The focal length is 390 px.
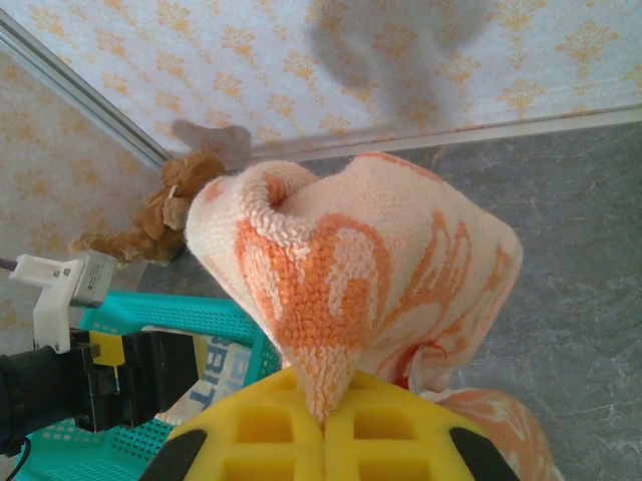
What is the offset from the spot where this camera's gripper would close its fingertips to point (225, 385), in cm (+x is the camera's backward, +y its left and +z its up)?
(-43.6, 13.6, -16.6)

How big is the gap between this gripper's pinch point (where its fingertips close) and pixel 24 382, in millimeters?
266

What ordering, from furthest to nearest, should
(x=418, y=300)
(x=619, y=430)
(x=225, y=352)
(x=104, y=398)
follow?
(x=225, y=352) → (x=619, y=430) → (x=104, y=398) → (x=418, y=300)

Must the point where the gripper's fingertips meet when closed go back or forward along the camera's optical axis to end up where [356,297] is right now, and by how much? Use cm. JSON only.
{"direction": "back", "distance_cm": 2.4}

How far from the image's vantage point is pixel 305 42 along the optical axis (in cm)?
53.5

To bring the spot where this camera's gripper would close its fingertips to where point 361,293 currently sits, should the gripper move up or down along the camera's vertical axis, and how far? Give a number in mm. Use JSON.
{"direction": "up", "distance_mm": 25}

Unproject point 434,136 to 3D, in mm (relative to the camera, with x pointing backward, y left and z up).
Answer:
(-613, -172, 157)

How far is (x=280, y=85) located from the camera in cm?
61.8

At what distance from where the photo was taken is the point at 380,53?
52.5cm

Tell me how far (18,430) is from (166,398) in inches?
3.50

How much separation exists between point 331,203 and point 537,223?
47.1cm

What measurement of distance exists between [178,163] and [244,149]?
142 millimetres

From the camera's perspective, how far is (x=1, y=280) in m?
0.618

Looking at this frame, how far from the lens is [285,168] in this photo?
0.084 metres

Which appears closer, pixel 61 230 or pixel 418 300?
pixel 418 300

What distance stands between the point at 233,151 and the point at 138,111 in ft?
0.630

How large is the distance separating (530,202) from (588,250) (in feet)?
0.288

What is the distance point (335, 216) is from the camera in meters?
0.074

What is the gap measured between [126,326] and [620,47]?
78.4cm

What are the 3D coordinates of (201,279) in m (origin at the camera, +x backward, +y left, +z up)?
(-0.685, 0.217, -0.073)

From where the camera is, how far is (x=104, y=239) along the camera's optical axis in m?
0.621

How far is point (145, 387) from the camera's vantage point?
285mm

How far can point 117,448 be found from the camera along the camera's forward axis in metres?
0.582

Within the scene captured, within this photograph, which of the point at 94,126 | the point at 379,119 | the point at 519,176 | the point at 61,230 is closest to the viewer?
the point at 519,176

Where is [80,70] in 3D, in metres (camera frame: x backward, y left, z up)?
(-0.689, 0.434, 0.296)

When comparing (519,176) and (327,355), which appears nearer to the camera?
(327,355)

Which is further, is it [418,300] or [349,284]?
[418,300]
